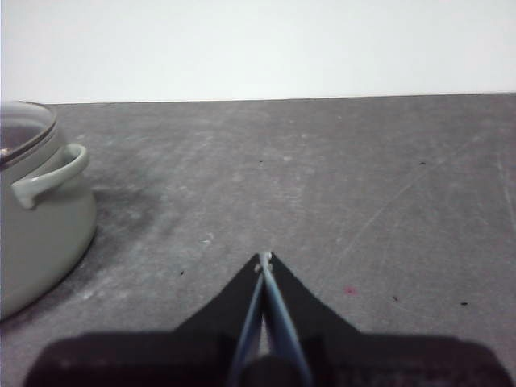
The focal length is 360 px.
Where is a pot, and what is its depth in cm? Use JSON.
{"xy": [49, 213], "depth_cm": 31.3}
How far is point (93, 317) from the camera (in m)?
0.317
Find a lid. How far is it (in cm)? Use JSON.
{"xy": [26, 121], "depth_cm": 39.2}
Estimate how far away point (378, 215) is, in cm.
40.3
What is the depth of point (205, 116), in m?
0.730
